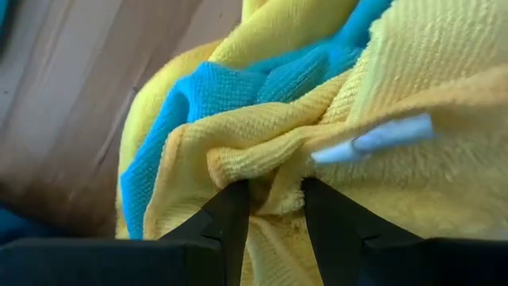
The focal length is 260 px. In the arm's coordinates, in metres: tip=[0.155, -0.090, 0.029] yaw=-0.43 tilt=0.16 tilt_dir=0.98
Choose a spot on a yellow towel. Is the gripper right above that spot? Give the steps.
Yellow towel: at (274, 187)
Going straight down, the gripper lands at: (279, 190)
Error right in the picture ≈ -0.004 m
Error up in the picture ≈ 0.006 m
Picture right, in the arm's axes = (cos(yaw), sin(yaw)) = (cos(-0.43), sin(-0.43)) = (0.909, -0.417)
Picture up, in the arm's axes = (-sin(yaw), cos(yaw)) = (0.417, 0.909)
Move = error right * picture right + error up * picture up = -0.004 * (0.909, -0.417) + 0.006 * (0.417, 0.909) = (-0.001, 0.007) m
New position = tip + move = (0.155, -0.090) + (-0.001, 0.007) = (0.154, -0.083) m
Length of the move = sqrt((-0.001)^2 + 0.007^2) = 0.007 m
Lined up (within 0.02 m)? 0.007 < 0.02, so yes
